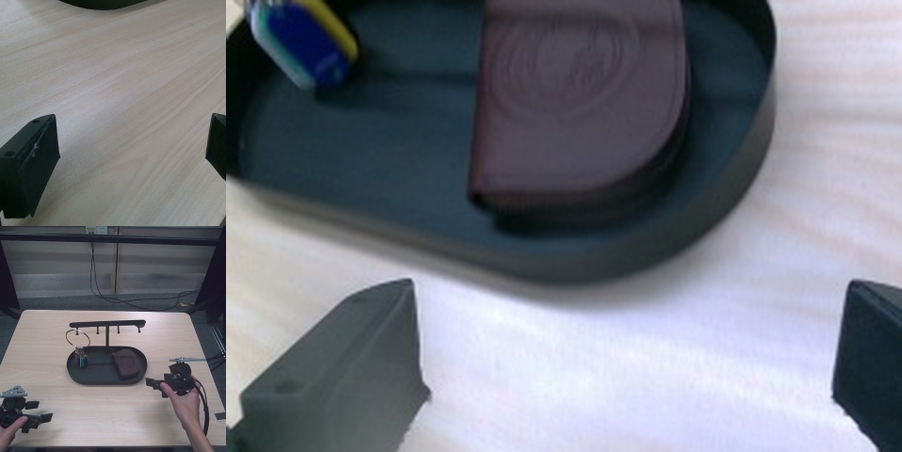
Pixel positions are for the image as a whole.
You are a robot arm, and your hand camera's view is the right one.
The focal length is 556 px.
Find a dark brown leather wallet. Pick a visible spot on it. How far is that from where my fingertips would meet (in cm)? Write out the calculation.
Where the fingertips would meet: pixel (620, 318), depth ≈ 11.2 cm
Dark brown leather wallet: pixel (578, 85), depth ≈ 20.7 cm
Ahead = object depth − fingertip depth = 20.7 − 11.2 = 9.5 cm
Right of the fingertips ≈ -0.8 cm
Down from the fingertips ≈ -8.0 cm
Total distance = √(ahead² + right² + down²) = √(9.5² + (-0.8)² + (-8.0)²) = 12.4 cm
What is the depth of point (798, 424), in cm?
16.4
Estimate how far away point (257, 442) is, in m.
0.065
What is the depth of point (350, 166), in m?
0.272
